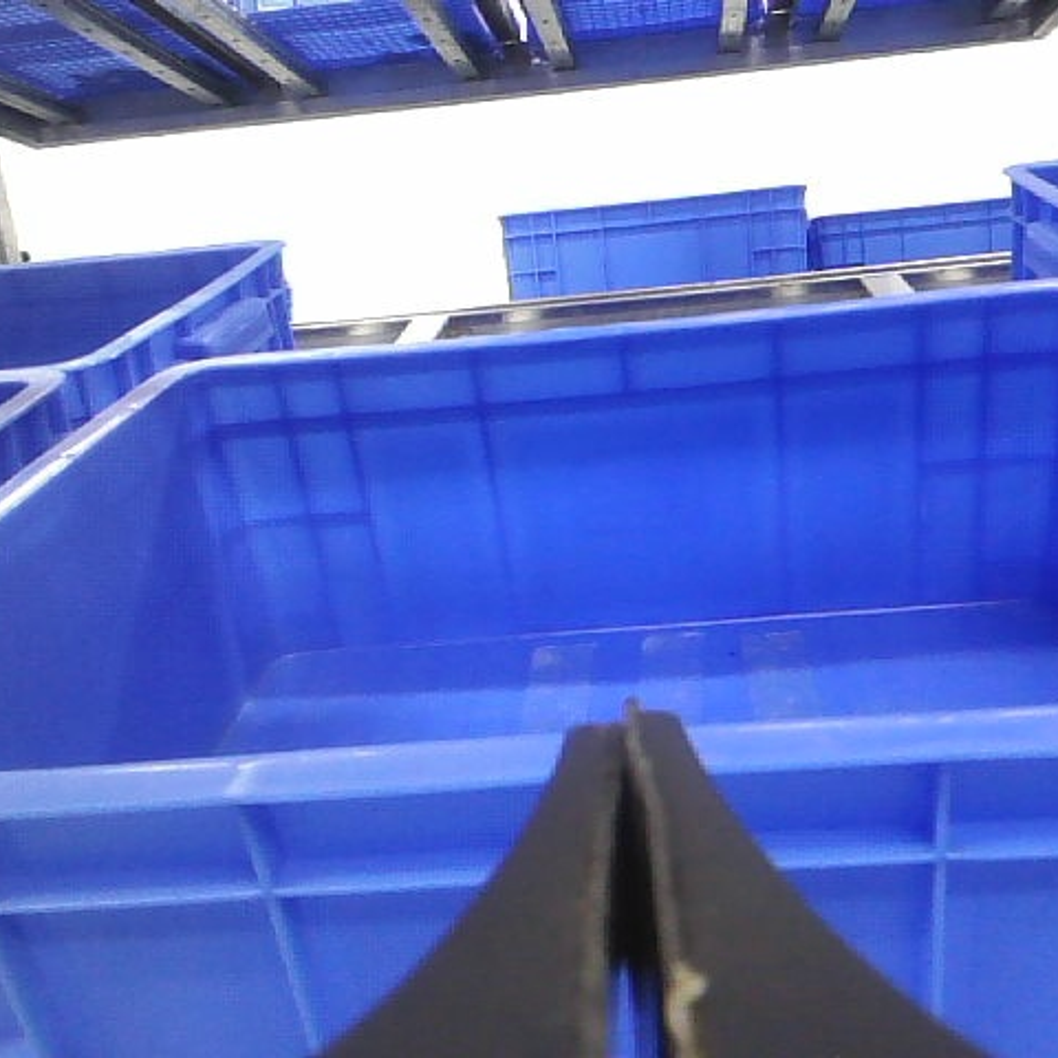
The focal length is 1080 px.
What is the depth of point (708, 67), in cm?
200.6
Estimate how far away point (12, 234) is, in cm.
192.4
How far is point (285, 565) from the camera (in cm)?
54.7
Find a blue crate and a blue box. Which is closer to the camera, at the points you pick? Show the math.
Blue crate: pixel (746, 232), depth ≈ 150.0 cm
Blue box: pixel (955, 563), depth ≈ 53.4 cm
Depths: 53.4 < 150.0
Closer to the camera: blue box
